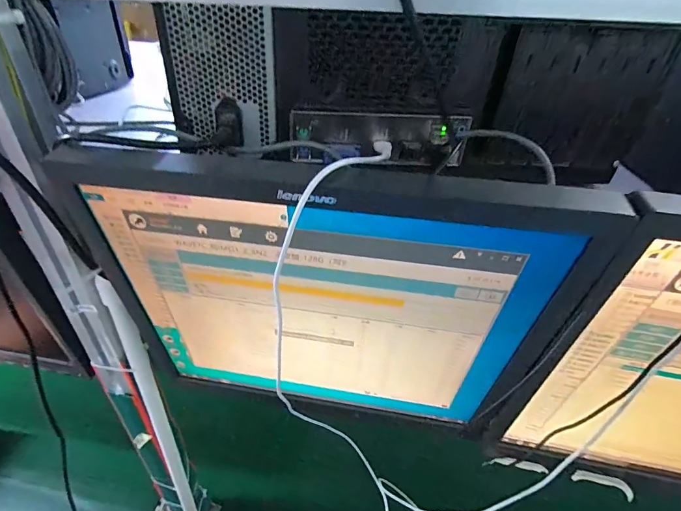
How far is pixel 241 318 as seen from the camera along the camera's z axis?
351 millimetres

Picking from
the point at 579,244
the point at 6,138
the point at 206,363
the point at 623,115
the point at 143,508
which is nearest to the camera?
the point at 579,244

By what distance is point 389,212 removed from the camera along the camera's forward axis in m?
0.25

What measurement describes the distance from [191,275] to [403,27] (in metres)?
0.26

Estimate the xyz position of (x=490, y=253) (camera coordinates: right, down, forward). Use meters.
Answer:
(0.098, 0.000, 0.253)

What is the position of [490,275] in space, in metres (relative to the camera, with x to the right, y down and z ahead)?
(0.103, 0.014, 0.264)

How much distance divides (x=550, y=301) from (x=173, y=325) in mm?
336

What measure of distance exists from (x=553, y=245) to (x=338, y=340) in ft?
0.63

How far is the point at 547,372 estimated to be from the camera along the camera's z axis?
0.32 metres

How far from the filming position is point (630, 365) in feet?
0.99

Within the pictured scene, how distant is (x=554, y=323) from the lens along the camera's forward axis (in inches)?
11.30

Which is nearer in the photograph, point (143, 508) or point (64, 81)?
point (64, 81)

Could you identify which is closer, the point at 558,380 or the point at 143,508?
the point at 558,380

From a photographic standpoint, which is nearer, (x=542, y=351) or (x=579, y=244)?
(x=579, y=244)

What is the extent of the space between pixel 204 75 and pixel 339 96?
0.366 ft

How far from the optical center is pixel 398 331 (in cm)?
32.4

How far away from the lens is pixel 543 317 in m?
0.28

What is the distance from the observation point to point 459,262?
25.8 centimetres

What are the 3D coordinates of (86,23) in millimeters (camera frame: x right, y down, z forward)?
(-369, -335, 543)

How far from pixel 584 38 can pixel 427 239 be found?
21.8 cm

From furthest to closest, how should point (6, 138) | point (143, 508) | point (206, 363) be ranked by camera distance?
point (143, 508), point (206, 363), point (6, 138)

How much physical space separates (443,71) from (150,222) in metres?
0.26

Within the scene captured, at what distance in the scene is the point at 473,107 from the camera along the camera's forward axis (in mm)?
334
